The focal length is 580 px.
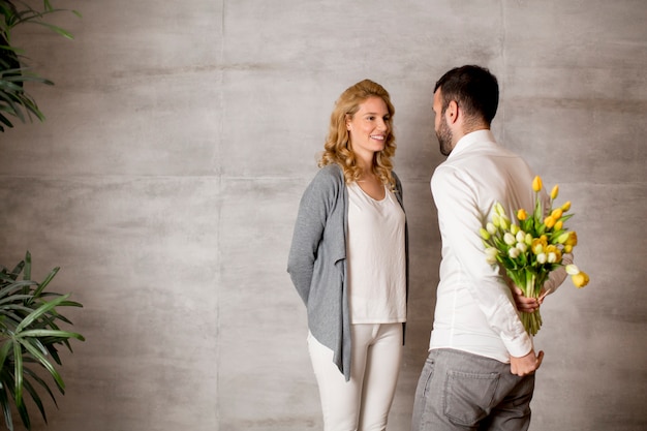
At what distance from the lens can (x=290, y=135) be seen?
9.44ft

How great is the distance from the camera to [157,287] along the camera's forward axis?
9.50 ft

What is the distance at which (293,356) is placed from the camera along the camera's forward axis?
9.54 ft

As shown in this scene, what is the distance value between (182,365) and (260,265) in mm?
638

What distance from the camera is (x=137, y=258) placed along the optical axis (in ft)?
9.50

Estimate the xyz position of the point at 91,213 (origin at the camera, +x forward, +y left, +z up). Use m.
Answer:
(2.89, 1.15, 0.01)

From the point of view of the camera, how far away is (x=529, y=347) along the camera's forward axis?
1514 millimetres

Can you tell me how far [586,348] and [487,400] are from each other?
5.56 feet

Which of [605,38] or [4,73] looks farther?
[605,38]

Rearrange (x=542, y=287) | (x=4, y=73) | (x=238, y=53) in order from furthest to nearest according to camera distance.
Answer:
(x=238, y=53) > (x=4, y=73) > (x=542, y=287)

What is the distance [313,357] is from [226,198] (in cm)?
106

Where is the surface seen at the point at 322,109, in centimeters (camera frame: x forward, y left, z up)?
(288, 0, 53)

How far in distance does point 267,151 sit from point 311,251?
91cm

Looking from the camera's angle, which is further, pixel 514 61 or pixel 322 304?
pixel 514 61

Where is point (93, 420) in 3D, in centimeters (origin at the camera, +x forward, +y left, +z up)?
(291, 115, -102)

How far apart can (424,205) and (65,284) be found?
1832 millimetres

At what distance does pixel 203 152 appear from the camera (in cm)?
288

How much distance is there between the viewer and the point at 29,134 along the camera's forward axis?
2.89 metres

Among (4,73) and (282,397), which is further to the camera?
(282,397)

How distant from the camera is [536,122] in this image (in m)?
2.95

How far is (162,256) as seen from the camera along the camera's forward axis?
2.89 metres

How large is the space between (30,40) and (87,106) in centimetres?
43

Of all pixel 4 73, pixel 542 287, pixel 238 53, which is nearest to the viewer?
pixel 542 287
